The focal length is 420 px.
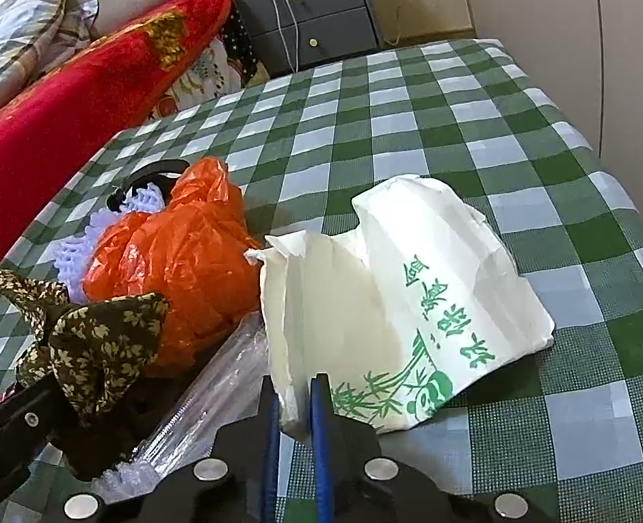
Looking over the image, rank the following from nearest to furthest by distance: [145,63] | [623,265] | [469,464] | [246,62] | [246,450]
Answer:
[246,450] → [469,464] → [623,265] → [145,63] → [246,62]

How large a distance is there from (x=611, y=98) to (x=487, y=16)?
27.75 inches

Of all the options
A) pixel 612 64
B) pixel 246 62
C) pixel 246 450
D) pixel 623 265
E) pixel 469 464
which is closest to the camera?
pixel 246 450

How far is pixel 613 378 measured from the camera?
0.12 m

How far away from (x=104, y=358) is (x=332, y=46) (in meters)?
1.06

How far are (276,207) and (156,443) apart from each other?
15.5cm

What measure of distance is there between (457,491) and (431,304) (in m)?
0.06

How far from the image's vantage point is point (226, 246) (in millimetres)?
166

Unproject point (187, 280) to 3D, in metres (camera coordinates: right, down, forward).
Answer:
(-0.050, 0.007, 0.150)

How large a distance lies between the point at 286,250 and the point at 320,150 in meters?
0.16

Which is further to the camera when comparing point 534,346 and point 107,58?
point 107,58

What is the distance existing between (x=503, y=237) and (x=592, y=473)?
4.36 inches

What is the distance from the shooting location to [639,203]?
44.5cm

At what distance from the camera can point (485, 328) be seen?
12.3cm

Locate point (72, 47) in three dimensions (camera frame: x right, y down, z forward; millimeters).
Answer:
(-666, -603, 897)

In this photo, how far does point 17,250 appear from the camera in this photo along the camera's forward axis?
324 mm

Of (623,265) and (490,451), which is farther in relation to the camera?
(623,265)

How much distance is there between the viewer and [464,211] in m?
0.16

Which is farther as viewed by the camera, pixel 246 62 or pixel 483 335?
pixel 246 62

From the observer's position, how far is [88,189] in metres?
0.40

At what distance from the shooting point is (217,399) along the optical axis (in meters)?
0.14

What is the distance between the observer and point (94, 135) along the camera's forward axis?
466 mm

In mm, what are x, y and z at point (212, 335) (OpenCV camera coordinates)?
(-43, 29, 160)
